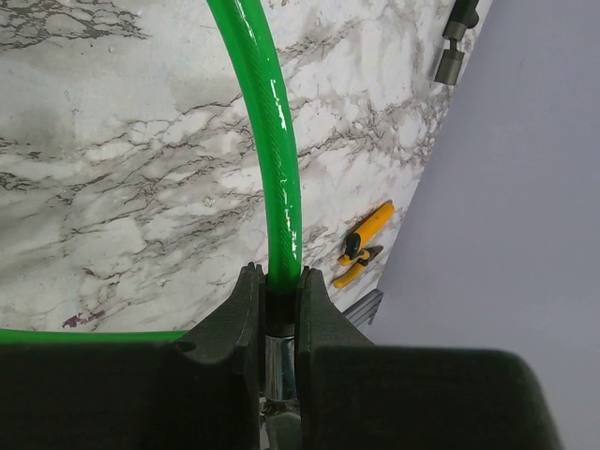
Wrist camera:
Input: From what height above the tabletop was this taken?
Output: ~0.19 m
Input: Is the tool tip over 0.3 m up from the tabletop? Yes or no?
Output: No
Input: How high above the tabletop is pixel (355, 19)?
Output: ~0.00 m
